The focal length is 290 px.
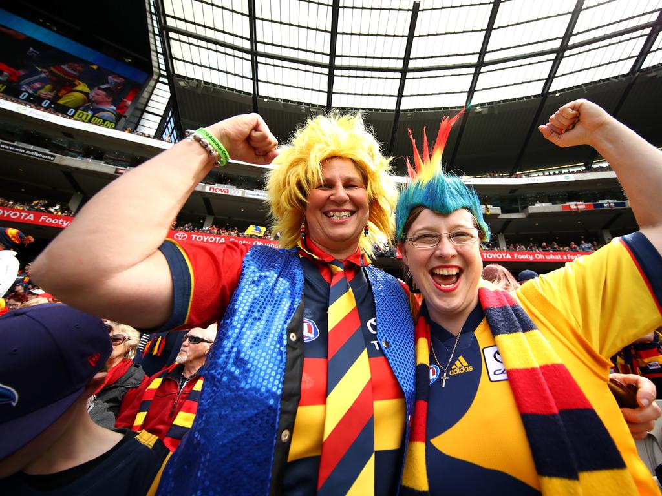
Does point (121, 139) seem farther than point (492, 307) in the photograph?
Yes

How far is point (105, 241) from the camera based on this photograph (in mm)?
776

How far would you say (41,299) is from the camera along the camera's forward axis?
4012mm

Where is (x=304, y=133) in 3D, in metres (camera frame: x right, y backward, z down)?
(-0.17, -1.86, -0.73)

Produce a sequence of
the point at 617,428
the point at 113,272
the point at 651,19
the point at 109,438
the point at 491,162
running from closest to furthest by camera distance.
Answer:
the point at 113,272 → the point at 617,428 → the point at 109,438 → the point at 651,19 → the point at 491,162

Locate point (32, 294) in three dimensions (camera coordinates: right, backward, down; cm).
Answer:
(-566, -554, 89)

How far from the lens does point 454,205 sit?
1435mm

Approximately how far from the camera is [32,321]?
3.66 feet

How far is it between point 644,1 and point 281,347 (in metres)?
26.3

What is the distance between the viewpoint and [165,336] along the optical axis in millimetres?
2975

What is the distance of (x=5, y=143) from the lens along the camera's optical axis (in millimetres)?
16328

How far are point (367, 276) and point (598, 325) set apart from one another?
0.93 metres

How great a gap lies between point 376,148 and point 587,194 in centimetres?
2696

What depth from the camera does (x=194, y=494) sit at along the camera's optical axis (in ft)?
2.80

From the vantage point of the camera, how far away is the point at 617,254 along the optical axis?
1.10 metres

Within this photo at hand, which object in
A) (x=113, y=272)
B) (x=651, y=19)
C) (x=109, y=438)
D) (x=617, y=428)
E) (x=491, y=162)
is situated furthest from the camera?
(x=491, y=162)

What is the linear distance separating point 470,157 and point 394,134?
25.6ft

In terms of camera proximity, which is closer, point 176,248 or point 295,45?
point 176,248

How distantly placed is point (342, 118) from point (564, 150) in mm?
29441

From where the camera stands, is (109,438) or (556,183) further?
(556,183)

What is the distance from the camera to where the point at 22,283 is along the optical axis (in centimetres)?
1080

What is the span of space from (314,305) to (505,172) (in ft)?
102

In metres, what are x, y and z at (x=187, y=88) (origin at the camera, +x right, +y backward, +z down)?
(-10.77, -22.03, -12.04)
